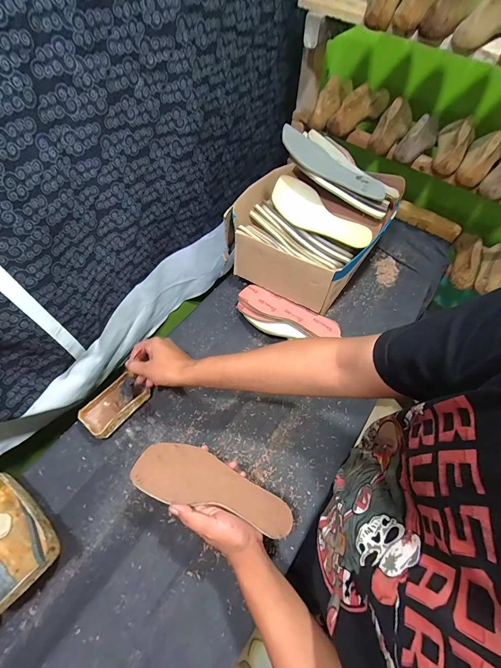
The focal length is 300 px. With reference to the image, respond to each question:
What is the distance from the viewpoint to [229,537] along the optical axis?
402 millimetres

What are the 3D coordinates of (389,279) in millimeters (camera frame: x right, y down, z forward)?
(374, -148, 815)

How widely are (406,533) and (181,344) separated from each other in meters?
0.535

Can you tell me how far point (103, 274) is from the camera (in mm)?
692

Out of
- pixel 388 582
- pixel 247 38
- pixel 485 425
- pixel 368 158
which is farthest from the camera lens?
pixel 368 158

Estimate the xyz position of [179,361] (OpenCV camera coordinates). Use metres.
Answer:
(-0.119, 0.046, 0.508)

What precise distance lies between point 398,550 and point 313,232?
601mm

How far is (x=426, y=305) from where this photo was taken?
859 mm

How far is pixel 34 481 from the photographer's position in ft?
1.767

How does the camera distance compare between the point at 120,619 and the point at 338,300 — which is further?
the point at 338,300

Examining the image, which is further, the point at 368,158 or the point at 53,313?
the point at 368,158

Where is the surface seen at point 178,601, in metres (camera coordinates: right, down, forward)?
(-0.112, 0.418, 0.474)

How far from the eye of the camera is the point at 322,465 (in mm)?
578

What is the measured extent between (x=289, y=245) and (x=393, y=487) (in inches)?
21.14

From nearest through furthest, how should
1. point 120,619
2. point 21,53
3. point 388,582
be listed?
point 388,582, point 21,53, point 120,619

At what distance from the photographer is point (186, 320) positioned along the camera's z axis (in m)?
0.719

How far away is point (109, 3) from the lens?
44.8 cm

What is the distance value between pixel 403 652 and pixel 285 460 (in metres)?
0.379

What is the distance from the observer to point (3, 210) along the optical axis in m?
0.446

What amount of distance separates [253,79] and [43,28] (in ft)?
1.638

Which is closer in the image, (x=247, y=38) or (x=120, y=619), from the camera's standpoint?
(x=120, y=619)

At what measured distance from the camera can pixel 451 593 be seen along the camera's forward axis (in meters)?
0.200

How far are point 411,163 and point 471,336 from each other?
2.153ft
